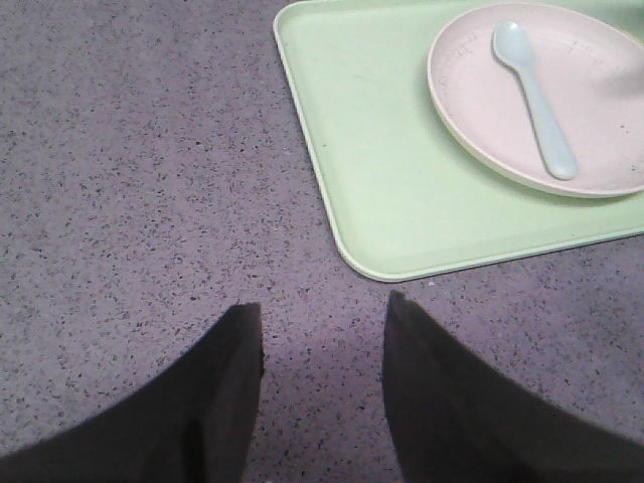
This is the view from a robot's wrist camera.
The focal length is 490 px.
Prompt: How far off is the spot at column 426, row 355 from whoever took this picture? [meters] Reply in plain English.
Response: Looks like 0.088 m.

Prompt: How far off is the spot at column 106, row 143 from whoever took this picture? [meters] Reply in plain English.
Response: The camera is 0.344 m from the spot at column 106, row 143.

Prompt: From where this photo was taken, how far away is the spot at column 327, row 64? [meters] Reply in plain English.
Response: 0.402 m, roughly.

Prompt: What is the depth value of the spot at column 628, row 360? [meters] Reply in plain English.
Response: I'd say 0.290 m.

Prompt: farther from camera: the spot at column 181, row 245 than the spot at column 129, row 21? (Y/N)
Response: N

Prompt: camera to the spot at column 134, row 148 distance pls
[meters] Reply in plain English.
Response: It's about 0.344 m away.

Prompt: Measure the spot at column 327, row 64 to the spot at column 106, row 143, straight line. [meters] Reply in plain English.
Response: Approximately 0.180 m.

